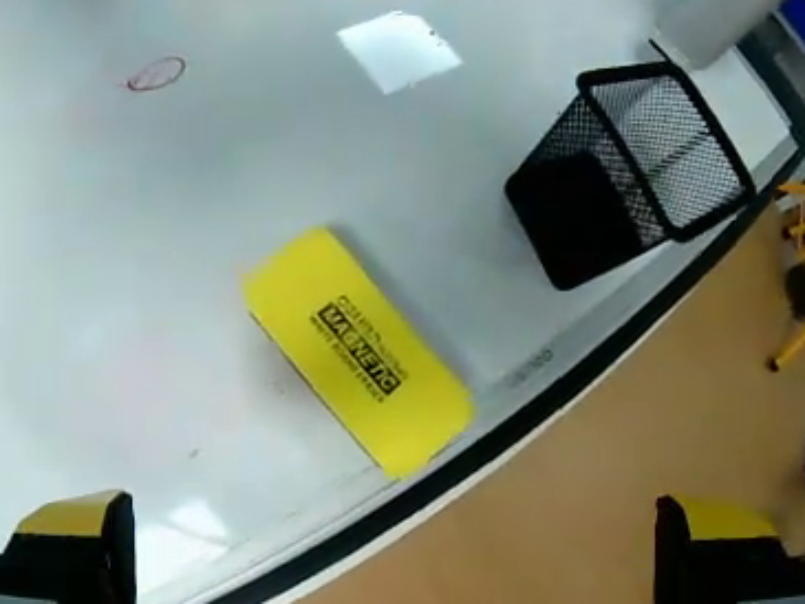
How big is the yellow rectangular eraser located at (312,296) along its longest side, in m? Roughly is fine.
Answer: 0.11 m
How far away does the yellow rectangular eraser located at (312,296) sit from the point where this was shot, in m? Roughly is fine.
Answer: 0.20 m
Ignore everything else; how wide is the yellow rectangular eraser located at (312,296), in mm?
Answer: 49 mm
